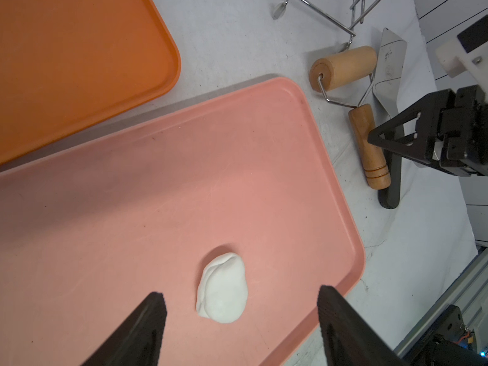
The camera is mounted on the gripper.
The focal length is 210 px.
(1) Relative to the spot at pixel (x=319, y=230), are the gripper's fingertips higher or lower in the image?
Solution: In the image, the gripper's fingertips appear lower than the spot at pixel (x=319, y=230).
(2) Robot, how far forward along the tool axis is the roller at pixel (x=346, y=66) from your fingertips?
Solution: The roller at pixel (x=346, y=66) is 23.4 cm ahead.
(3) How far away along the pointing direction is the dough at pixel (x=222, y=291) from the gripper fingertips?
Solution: 7.3 cm more.
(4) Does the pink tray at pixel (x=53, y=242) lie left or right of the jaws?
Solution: The pink tray at pixel (x=53, y=242)? left.
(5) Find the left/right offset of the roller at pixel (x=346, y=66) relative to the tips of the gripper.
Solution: About 15.4 cm right, I think.
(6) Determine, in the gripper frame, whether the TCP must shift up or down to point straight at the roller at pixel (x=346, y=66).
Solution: To aim directly at the roller at pixel (x=346, y=66), the end effector must shift, in its own frame, up.
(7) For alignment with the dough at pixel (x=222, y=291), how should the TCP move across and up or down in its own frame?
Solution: To center the dough at pixel (x=222, y=291) on the tool axis, the gripper moves 0.3 cm left and 9.6 cm down.
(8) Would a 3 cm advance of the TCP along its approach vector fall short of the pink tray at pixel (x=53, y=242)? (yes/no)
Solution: Yes.
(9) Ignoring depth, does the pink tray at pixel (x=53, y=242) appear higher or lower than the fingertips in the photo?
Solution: In the photo, the pink tray at pixel (x=53, y=242) appears higher than the fingertips.
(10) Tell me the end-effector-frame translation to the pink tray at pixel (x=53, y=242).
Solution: Measured from the fingertips in the end effector's frame, the pink tray at pixel (x=53, y=242) lies 14.0 cm left, 3.0 cm down and 6.6 cm forward.
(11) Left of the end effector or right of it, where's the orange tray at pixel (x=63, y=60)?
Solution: Hmm, left.
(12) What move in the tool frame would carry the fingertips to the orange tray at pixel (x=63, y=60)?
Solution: You'd move 14.0 cm left, 9.3 cm up and 14.1 cm forward.
